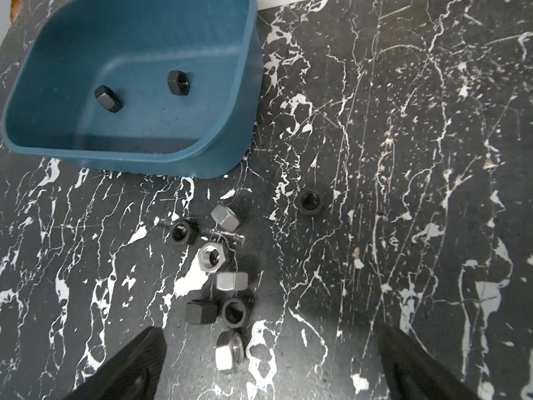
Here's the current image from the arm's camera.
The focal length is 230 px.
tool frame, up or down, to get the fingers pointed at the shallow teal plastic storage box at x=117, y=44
up
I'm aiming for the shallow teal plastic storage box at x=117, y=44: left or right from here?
left
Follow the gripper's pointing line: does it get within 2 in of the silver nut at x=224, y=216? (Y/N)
Y
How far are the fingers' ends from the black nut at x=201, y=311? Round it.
approx. 9 cm
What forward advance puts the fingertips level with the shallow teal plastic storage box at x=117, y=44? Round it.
approx. 28 cm
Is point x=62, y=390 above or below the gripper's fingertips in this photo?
below
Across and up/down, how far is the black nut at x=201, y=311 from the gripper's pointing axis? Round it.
5 cm left / 5 cm down
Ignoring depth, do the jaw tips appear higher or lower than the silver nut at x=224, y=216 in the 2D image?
lower
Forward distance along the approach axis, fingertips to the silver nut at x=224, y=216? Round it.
approx. 10 cm
